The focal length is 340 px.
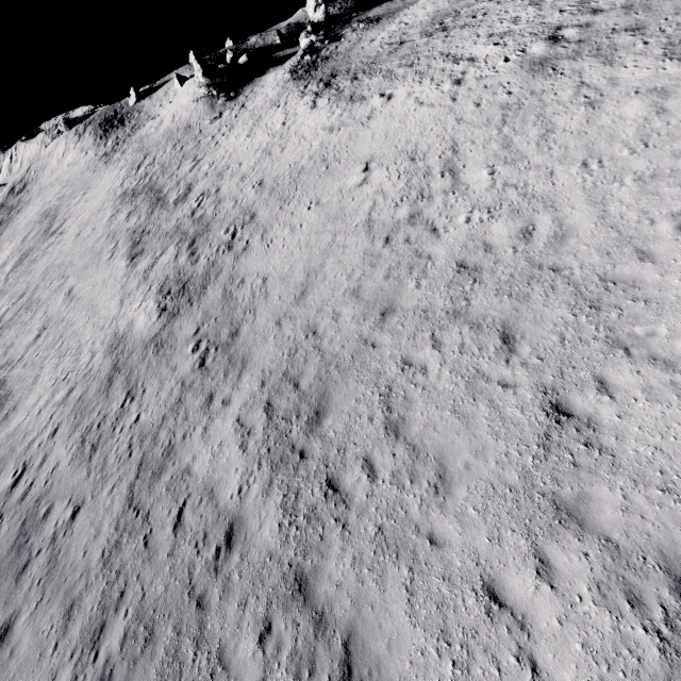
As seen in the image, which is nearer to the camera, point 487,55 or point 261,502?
point 261,502

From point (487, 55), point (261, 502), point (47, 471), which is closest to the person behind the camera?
point (261, 502)

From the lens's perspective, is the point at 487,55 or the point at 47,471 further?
the point at 487,55

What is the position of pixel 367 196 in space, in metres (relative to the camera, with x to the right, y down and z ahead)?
(1.33, -7.07, 16.69)

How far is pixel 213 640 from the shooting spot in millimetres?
7570

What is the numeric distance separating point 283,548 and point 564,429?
7.14 m

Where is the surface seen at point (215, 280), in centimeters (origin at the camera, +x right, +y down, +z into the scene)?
(-652, -313, 1775)

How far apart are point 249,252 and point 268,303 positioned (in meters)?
4.68

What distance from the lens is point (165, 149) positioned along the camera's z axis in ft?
129

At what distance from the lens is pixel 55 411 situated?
1620 centimetres

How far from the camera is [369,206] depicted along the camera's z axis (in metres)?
16.1

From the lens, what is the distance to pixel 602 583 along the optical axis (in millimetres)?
5840

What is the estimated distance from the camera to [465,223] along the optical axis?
42.2ft

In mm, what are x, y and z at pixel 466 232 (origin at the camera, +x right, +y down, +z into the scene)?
(4661, -3992, 12586)

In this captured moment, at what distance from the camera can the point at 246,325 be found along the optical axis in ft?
48.0

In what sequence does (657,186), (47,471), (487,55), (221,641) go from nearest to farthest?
(221,641), (657,186), (47,471), (487,55)

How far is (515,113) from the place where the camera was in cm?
1524

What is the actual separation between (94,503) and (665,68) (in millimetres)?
25477

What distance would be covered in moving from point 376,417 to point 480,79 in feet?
63.8

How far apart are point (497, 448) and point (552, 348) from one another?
3.08m

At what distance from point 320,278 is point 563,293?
8761 mm

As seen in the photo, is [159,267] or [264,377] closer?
[264,377]

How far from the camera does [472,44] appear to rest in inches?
830
